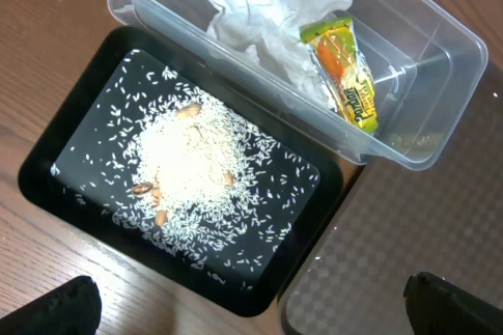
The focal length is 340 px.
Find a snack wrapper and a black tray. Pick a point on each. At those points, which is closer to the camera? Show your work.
Snack wrapper: at (329, 38), depth: about 32.9 cm
Black tray: at (244, 301), depth: about 37.2 cm
Compare the depths: 32.9 < 37.2
Closer to the camera: snack wrapper
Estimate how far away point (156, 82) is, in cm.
34.5
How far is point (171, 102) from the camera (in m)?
0.349
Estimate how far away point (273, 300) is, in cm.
38.7
